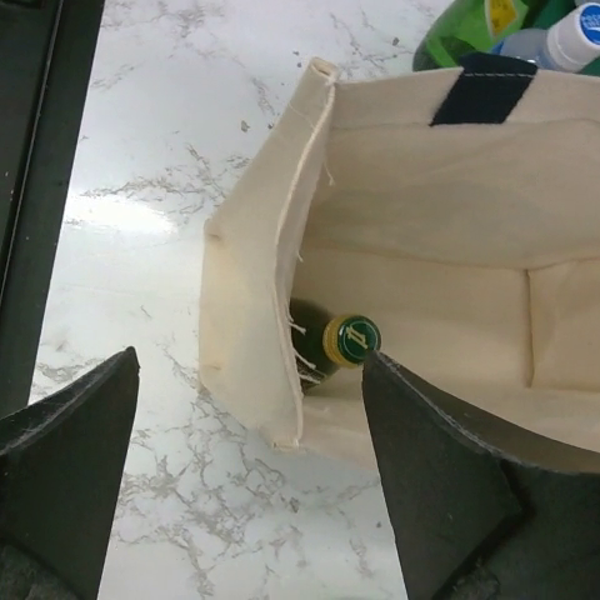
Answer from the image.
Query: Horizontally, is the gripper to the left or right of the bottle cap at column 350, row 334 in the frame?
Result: Left
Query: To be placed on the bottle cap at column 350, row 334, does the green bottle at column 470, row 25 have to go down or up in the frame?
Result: Down
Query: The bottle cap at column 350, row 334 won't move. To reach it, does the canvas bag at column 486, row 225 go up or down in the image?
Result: Down
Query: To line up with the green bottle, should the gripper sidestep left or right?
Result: Right
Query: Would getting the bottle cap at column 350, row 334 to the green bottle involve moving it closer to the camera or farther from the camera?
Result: Farther
